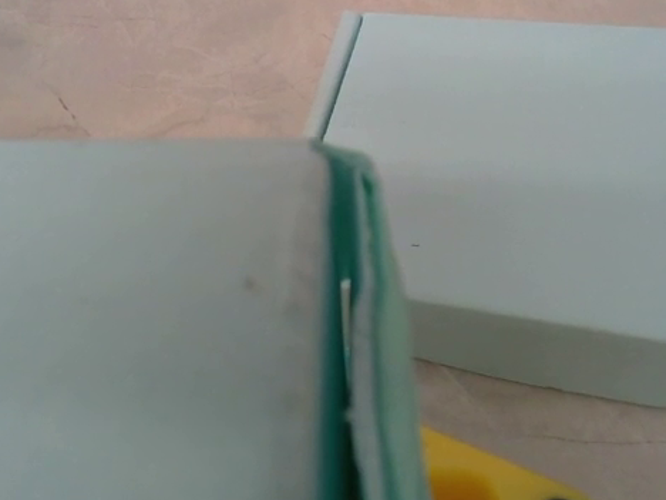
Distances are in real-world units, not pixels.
measured distance the spot at 545,316 to the spot at 467,123: 6.0 centimetres.
estimated depth of the spot at 504,191: 14.4 centimetres.
depth to the spot at 12,106: 24.8 centimetres.
depth of the spot at 283,124: 22.2 centimetres.
3D dist the spot at 504,191 to the spot at 12,106: 22.2 centimetres.
farther item, the spot at 545,316 vs the spot at 467,123: The spot at 467,123.
range to the spot at 591,279: 12.9 centimetres.
depth at the spot at 598,482: 14.5 centimetres.
